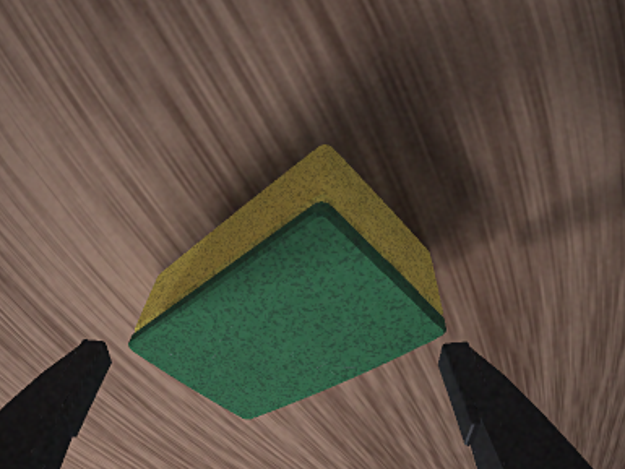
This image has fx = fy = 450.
**Question:** The gripper should point straight at the sponge at (x=293, y=294). How far must it move in each in-plane direction?
**Answer:** right by 0.7 cm, then up by 2.3 cm

